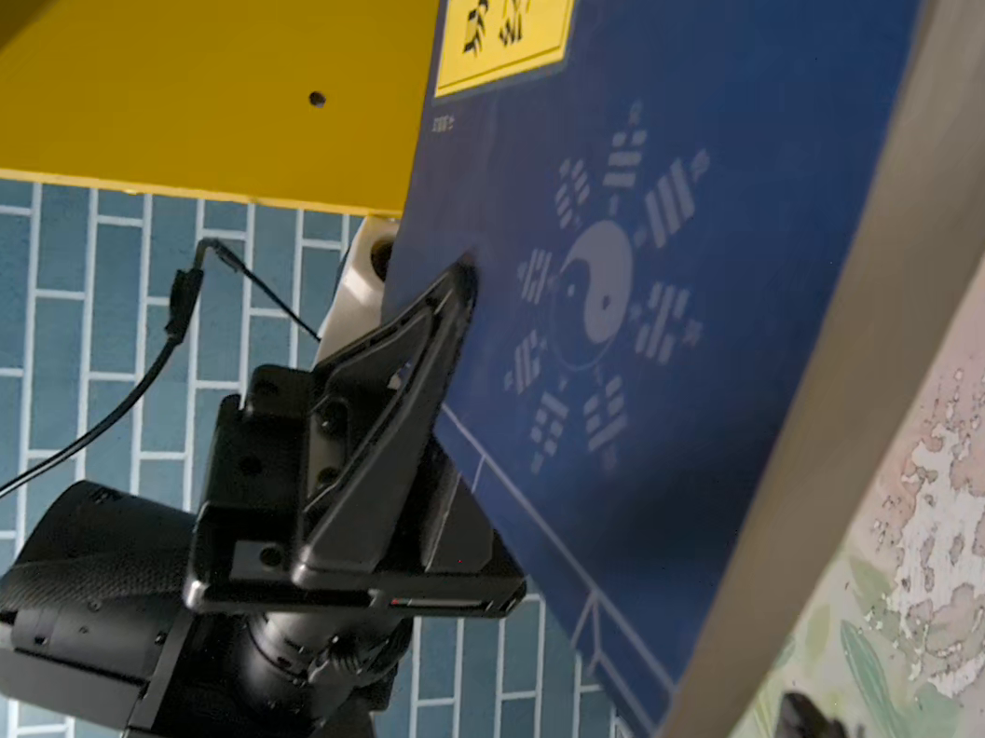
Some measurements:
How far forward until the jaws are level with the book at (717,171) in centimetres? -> 2.3 cm along the approach axis.
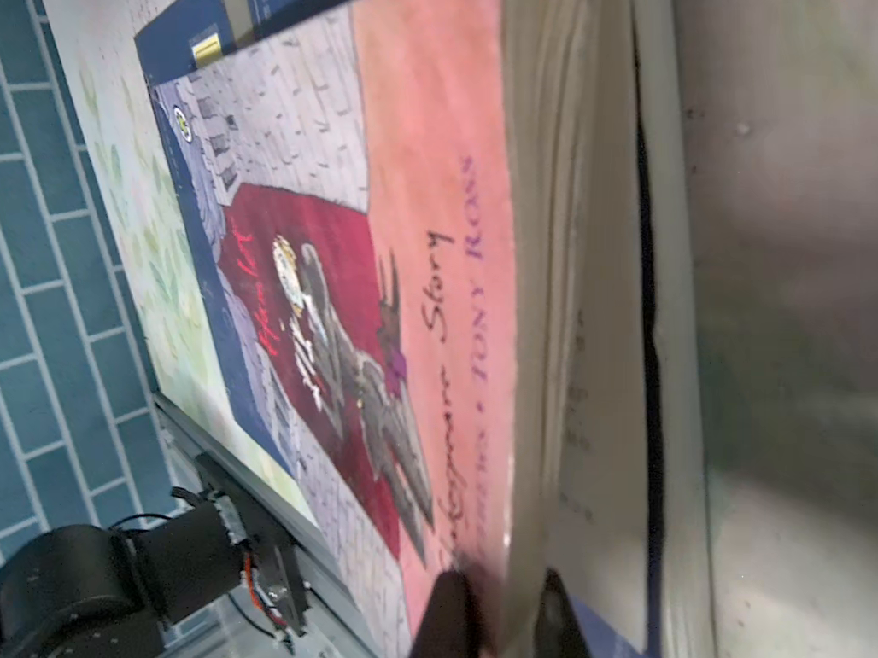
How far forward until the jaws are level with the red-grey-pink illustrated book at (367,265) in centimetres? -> 3.6 cm along the approach axis.
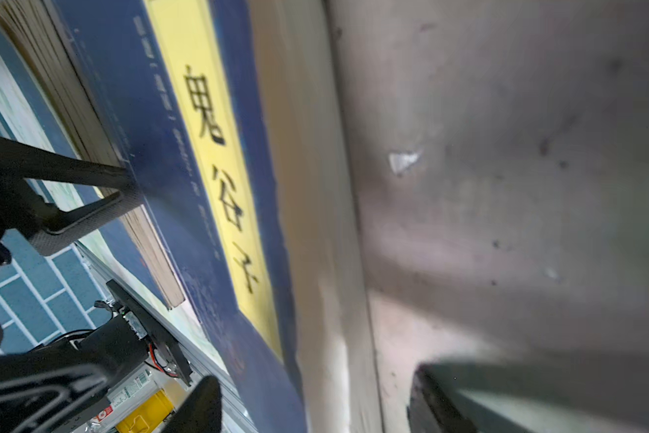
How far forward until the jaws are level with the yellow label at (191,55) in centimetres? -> 0.7 cm along the approach axis.
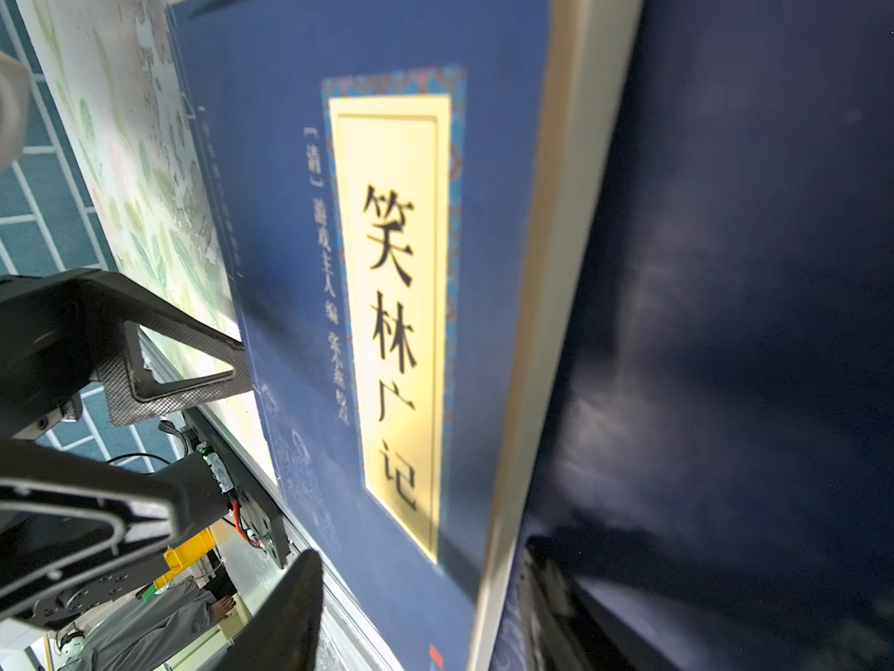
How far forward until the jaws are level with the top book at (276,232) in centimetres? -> 4.0 cm along the approach axis.
